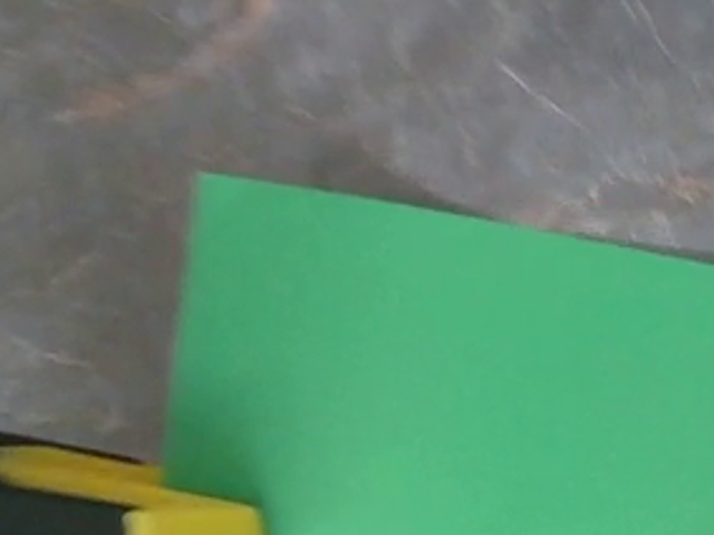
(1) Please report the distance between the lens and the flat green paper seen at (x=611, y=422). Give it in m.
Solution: 0.208 m.
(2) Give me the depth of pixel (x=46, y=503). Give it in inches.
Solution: 8.7 in.
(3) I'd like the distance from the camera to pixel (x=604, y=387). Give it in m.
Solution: 0.210 m.
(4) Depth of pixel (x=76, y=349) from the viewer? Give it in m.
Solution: 0.340 m.
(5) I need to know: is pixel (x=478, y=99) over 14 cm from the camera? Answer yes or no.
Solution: Yes.
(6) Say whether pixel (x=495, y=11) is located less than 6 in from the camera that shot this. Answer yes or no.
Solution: No.
